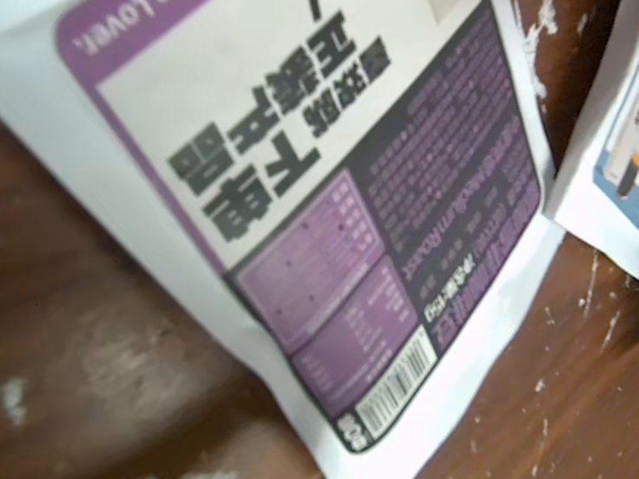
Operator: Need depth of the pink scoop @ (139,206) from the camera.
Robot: Pink scoop not found
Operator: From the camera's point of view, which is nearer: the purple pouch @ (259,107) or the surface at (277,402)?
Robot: The purple pouch @ (259,107)
